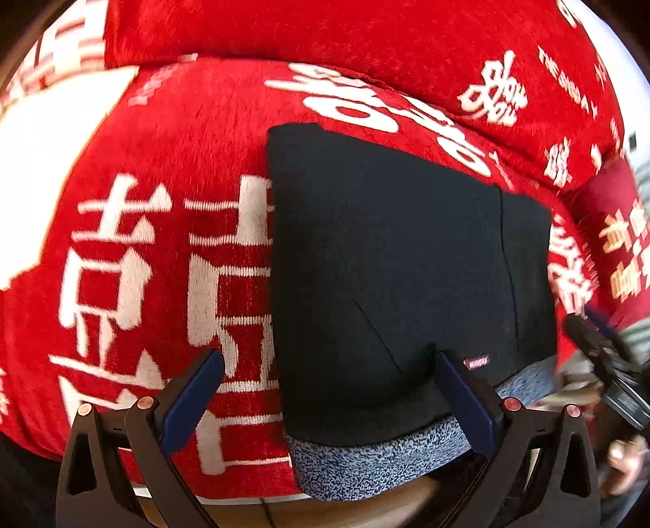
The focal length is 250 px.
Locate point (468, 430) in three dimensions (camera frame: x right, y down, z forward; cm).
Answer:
(5.2, 5.6, 6.9)

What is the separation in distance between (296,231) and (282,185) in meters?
0.03

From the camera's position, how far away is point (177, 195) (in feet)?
0.48

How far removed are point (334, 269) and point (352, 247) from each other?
0.047ft

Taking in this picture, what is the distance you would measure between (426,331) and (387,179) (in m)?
0.09

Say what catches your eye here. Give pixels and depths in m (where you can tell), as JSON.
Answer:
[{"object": "darker red cushion", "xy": [609, 195]}, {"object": "black pants", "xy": [406, 264], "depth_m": 0.123}, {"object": "red plush cover", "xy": [163, 163], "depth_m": 0.151}]

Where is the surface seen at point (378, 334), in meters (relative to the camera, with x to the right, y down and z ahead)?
(0.024, 0.026, 0.110)

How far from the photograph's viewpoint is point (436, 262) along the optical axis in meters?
0.13

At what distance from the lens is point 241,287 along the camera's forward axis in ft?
0.47

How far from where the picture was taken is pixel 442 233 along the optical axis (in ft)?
0.45

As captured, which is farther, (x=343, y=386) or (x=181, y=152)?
(x=181, y=152)

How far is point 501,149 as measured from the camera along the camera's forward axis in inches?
16.40

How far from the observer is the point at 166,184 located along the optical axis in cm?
14.6

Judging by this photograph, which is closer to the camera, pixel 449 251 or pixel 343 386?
pixel 343 386

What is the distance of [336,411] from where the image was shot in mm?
100

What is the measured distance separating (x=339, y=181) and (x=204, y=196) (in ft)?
0.31

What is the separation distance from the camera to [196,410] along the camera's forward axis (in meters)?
0.08

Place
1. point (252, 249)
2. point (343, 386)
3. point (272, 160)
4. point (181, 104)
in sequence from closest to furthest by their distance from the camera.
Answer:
point (343, 386)
point (272, 160)
point (252, 249)
point (181, 104)
